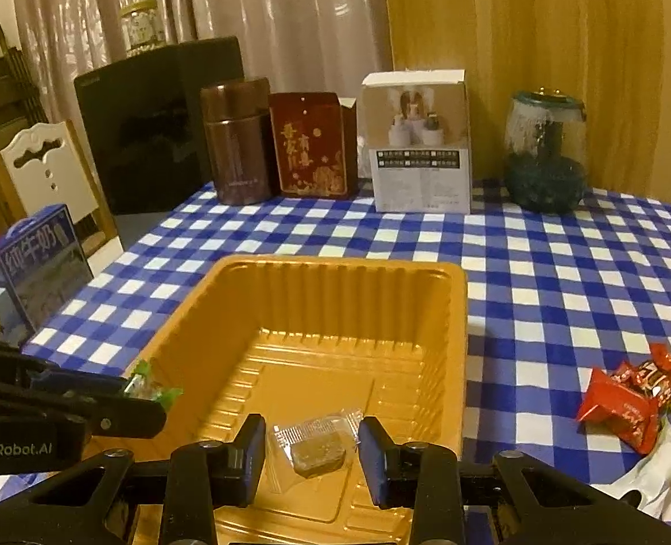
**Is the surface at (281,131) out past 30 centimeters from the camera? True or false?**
true

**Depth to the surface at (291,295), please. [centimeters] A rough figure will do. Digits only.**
37

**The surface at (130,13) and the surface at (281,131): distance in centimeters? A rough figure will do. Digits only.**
59

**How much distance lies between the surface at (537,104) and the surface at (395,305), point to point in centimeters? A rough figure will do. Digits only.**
36

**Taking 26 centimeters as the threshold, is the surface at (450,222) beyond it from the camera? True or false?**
true

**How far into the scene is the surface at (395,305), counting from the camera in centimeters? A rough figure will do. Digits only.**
35

